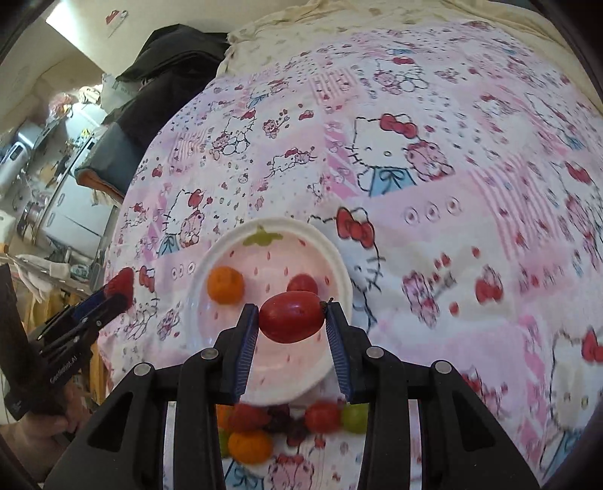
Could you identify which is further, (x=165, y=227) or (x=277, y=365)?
(x=165, y=227)

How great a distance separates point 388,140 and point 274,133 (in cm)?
19.4

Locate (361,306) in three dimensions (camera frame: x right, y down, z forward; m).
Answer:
(0.063, 0.050, 0.200)

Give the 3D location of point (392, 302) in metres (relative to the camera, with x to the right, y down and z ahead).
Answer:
(0.087, 0.045, 0.186)

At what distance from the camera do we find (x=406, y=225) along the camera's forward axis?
0.20 m

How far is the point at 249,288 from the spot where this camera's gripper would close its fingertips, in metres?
0.14

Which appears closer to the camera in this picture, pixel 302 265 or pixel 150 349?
pixel 302 265

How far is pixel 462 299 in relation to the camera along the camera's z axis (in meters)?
0.15

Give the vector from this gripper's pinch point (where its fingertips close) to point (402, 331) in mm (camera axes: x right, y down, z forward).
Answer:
(90, 30, 40)

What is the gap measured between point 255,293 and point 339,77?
39.4cm

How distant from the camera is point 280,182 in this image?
289mm

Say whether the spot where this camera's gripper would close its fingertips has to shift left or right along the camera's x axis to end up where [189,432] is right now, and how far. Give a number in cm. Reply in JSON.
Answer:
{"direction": "left", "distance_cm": 2.8}

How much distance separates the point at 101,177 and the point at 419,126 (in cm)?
63.1

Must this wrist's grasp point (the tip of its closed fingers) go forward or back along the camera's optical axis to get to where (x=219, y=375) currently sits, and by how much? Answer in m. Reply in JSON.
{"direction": "back", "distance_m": 0.059}

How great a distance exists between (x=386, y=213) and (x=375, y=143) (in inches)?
4.02

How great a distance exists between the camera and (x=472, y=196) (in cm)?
16.7

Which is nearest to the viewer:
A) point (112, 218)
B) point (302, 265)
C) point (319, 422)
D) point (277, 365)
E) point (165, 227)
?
point (319, 422)

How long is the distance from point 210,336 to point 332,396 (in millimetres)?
157

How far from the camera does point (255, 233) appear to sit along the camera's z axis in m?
0.27

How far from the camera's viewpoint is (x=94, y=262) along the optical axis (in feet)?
5.69

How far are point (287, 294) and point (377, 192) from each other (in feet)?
0.52

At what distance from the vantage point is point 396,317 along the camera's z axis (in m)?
0.18

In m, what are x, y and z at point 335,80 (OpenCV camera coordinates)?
(0.078, -0.307, 0.333)

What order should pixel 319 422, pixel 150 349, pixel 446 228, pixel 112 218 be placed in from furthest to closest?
pixel 112 218
pixel 150 349
pixel 446 228
pixel 319 422

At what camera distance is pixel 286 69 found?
0.48 metres

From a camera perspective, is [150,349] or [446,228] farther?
[150,349]

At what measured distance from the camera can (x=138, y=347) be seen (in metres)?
0.27
